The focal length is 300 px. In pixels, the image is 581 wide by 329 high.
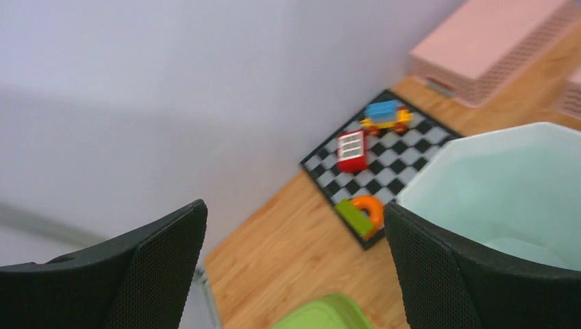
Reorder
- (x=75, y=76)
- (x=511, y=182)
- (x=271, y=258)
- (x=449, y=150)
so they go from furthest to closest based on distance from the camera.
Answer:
(x=271, y=258) → (x=75, y=76) → (x=511, y=182) → (x=449, y=150)

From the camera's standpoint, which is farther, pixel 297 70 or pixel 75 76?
pixel 297 70

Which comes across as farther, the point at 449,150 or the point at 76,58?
the point at 76,58

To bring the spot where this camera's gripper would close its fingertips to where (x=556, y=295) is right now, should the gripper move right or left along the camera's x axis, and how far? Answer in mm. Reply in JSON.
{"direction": "right", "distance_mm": 45}

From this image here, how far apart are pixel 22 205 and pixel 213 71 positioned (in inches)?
17.51

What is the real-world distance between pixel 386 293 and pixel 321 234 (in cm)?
19.7

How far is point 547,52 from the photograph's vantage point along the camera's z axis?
0.639 meters

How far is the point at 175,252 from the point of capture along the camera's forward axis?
4.34 inches

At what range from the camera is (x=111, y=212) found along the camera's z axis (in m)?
0.652

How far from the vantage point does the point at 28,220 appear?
57.1 centimetres

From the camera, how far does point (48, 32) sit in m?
0.447

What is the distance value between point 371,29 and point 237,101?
35.7 cm

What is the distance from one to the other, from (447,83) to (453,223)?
1.282ft

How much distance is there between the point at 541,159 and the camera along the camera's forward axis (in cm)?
32.6

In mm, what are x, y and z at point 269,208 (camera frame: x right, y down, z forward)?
(-73, 115, 829)

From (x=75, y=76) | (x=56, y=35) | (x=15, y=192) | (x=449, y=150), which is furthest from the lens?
(x=15, y=192)

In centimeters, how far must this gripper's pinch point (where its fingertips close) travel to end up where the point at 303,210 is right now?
62.3

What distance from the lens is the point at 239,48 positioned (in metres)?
0.581

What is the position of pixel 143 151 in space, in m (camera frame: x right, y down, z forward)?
(-0.316, -0.033, 0.611)

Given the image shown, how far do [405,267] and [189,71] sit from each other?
1.827 feet

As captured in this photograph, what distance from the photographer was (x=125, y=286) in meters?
0.078

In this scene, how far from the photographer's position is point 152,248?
0.303ft

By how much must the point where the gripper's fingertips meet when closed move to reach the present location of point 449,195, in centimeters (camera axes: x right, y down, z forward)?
(20.7, 1.9, 24.5)

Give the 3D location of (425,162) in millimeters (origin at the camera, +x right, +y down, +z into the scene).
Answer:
(281, -12, 636)

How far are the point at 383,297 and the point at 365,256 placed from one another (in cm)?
8.8

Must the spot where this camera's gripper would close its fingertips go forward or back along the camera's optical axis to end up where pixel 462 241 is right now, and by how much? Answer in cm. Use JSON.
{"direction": "back", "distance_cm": 5.8}

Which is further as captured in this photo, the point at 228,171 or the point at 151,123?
the point at 228,171
